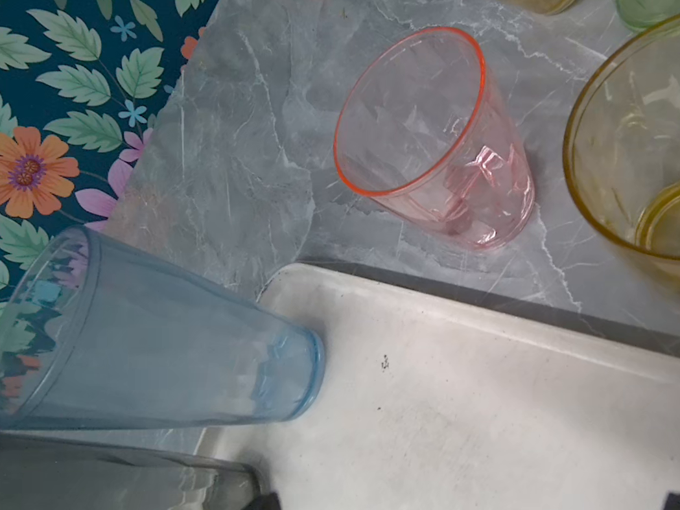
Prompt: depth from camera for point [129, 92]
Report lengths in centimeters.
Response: It's roughly 73.2 centimeters from the lens.

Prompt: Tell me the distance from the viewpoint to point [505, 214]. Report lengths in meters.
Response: Roughly 0.223 meters from the viewpoint.

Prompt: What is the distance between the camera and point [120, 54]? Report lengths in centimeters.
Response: Approximately 71.8 centimeters.

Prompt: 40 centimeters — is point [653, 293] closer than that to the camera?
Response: Yes.

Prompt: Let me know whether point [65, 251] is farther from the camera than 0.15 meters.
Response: Yes.

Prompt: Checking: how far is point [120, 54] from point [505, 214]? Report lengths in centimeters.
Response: They're about 66.4 centimeters apart.

